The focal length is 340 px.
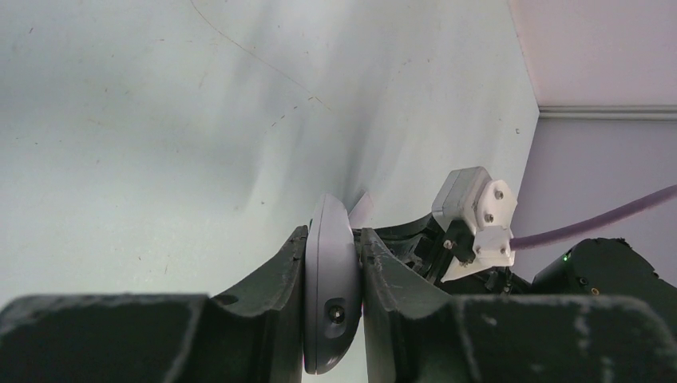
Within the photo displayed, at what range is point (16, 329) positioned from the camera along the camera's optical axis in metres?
0.03

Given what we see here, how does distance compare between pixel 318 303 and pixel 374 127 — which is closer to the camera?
pixel 318 303

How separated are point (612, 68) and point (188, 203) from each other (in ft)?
2.90

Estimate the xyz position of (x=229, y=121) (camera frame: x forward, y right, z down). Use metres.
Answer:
(0.246, -0.080, -0.050)

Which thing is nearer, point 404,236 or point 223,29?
point 223,29

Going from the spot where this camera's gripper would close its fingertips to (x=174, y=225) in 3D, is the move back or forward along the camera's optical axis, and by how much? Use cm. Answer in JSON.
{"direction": "forward", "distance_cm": 7.9}

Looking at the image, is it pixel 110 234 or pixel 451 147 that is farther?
pixel 451 147

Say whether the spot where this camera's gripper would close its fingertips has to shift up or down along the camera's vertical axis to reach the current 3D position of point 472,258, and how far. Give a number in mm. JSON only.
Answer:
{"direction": "down", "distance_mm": 23}

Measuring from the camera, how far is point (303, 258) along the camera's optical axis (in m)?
0.11

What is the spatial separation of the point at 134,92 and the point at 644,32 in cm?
83.2

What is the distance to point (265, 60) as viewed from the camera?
26.1cm

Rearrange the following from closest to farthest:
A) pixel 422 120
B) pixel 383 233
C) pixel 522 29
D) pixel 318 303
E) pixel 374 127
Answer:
pixel 318 303 → pixel 383 233 → pixel 374 127 → pixel 422 120 → pixel 522 29

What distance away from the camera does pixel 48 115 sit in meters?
0.17

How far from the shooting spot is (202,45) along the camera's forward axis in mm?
223

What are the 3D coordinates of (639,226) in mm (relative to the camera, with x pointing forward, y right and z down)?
(761, 669, 77)

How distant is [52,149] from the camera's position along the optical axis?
0.571ft

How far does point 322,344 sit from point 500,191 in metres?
0.17

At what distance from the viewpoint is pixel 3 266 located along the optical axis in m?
0.17

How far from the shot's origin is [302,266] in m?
0.10

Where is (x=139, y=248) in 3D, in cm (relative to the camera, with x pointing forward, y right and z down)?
(21.4, -12.7, 3.5)

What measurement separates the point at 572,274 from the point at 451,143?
352 millimetres

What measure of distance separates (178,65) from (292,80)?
3.69 inches

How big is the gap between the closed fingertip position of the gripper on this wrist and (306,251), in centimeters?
3.9

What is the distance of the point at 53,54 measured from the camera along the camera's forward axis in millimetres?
169

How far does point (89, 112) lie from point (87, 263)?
8.5 centimetres

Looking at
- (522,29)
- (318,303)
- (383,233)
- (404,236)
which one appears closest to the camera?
(318,303)

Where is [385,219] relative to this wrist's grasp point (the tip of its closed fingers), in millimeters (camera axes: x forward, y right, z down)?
(273, 56, 14)
